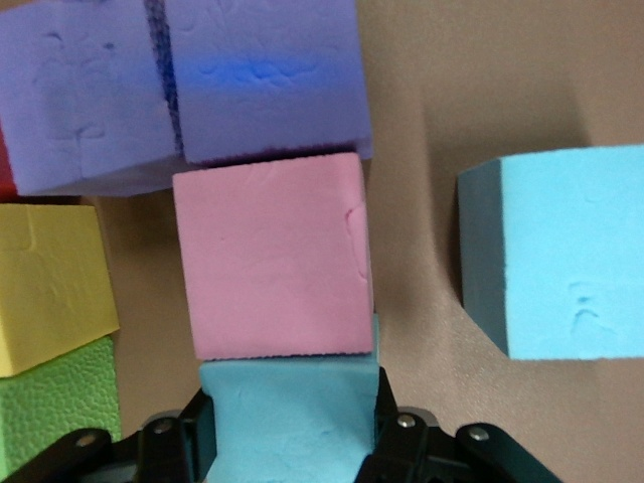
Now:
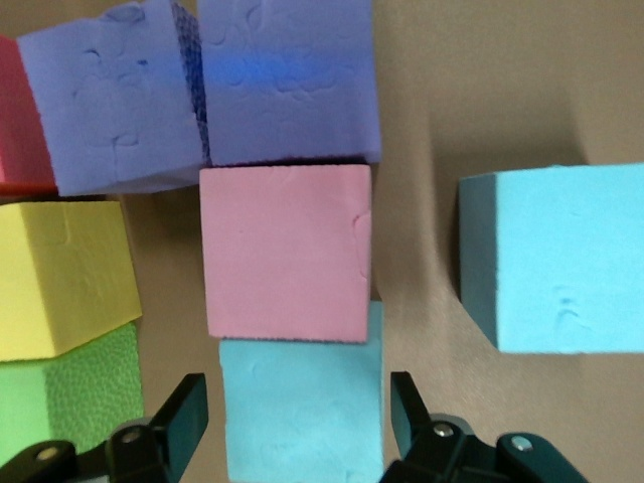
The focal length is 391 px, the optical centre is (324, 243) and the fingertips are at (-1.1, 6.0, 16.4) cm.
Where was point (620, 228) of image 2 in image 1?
[641, 215]
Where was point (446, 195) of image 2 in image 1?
[444, 192]
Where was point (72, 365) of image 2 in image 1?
[36, 385]
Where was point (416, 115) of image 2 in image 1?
[409, 106]
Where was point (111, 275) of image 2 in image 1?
[83, 284]
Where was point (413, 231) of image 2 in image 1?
[409, 232]
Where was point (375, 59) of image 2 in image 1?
[362, 40]
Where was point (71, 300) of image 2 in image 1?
[35, 311]
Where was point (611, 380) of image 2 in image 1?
[632, 389]
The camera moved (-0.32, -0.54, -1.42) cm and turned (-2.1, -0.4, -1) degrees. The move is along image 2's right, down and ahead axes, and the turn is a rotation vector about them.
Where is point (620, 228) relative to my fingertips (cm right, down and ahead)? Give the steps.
Match in image 1: (641, 215)
Lens distortion: small
Without the rotation = (641, 215) rotated by (2.1, 0.4, 1) degrees = (647, 206)
Parallax in x = 647 − 620 = 27 px
Pixels from centre = 647 − 324 = 323 px
Depth = (focal length × move right − pixels from centre × move ahead) / parallax = (391 × (-0.32) − 323 × (-1.42)) / 27 = (-125.12 − (-458.66)) / 27 = 333.54 / 27 = 12.4 cm
Right of the camera = (x − centre x) × depth / focal length = (620 − 324) × 12.4 / 391 = 9.4 cm
Down from the camera = (y − centre y) × depth / focal length = (228 − 243) × 12.4 / 391 = -0.5 cm
Offset = (right, down, depth) − fingertips = (9.4, -0.5, 12.4) − (-1.1, 6.0, 16.4) = (10.5, -6.5, -4.0) cm
Would the fingertips close on that exact spot? no
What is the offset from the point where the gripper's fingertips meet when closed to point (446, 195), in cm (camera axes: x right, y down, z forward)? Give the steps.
Match in image 1: (444, 192)
Lens distortion: small
Without the rotation = (444, 192) rotated by (2.1, 0.4, 1) degrees = (449, 179)
Parallax in y = 179 − 195 = -16 px
Pixels from centre = 179 − 243 = -64 px
Depth = (focal length × move down − pixels from centre × move ahead) / parallax = (391 × (-0.54) − (-64) × (-1.42)) / (-16) = (-211.14 − 90.88) / (-16) = -302.02 / (-16) = 18.9 cm
Right of the camera = (x − centre x) × depth / focal length = (446 − 324) × 18.9 / 391 = 5.9 cm
Down from the camera = (y − centre y) × depth / focal length = (195 − 243) × 18.9 / 391 = -2.3 cm
Offset = (right, down, depth) − fingertips = (5.9, -2.3, 18.9) − (-1.1, 6.0, 16.4) = (7.0, -8.3, 2.5) cm
Would the fingertips close on that exact spot? no
